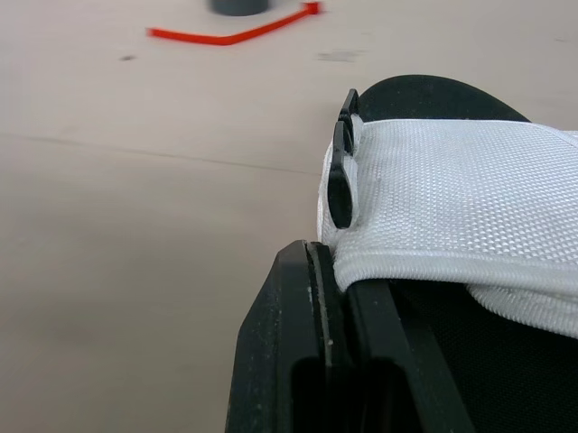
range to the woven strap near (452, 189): 3 inches
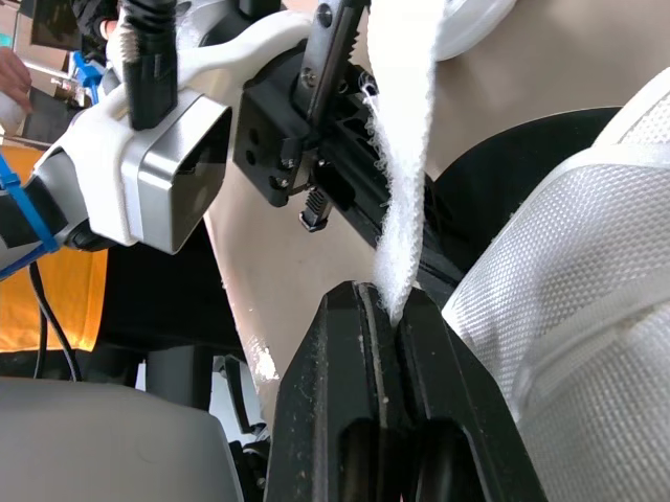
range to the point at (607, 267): 4 inches
